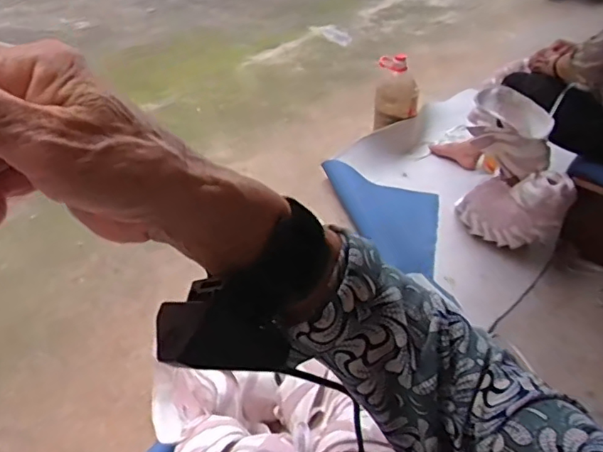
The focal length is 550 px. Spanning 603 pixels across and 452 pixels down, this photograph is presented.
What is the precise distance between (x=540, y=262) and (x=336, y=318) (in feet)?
4.950

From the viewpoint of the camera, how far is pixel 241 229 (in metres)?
0.255

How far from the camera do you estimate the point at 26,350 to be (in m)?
1.365

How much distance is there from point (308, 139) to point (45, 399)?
4.560 feet

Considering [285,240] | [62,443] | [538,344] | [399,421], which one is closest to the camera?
[285,240]

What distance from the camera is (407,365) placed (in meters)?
0.299

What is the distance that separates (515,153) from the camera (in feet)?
4.812

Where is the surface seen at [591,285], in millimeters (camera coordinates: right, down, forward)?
(822, 168, 1501)

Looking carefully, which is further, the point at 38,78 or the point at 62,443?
the point at 62,443

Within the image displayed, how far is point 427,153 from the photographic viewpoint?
7.455ft

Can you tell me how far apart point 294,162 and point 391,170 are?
1.236 feet

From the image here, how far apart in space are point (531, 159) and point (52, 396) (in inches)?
51.81

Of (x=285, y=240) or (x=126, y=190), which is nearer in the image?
(x=126, y=190)

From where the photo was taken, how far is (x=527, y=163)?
1.481 meters

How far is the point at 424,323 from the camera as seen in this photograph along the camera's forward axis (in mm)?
311

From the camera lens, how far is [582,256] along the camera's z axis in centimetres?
158.3

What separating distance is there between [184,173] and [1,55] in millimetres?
79

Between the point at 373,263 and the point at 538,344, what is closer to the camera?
the point at 373,263

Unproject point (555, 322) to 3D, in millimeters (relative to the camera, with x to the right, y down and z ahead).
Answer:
(663, 252, 1395)

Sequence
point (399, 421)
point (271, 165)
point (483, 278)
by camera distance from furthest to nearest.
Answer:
1. point (271, 165)
2. point (483, 278)
3. point (399, 421)

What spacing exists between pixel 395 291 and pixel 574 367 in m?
1.201

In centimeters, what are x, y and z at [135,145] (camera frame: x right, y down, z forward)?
(-6.4, -3.1, 21.8)

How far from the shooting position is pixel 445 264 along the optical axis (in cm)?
158.1
